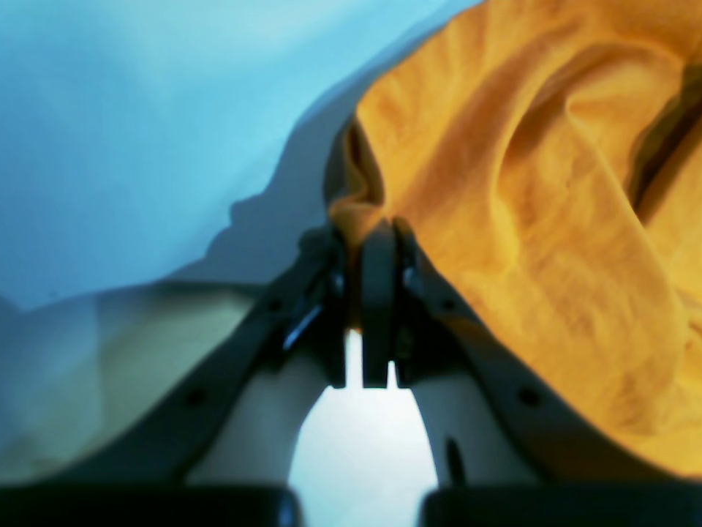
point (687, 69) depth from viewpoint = 185 millimeters
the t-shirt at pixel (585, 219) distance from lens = 174 millimeters
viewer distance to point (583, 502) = 38 millimeters
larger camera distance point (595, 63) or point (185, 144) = point (595, 63)
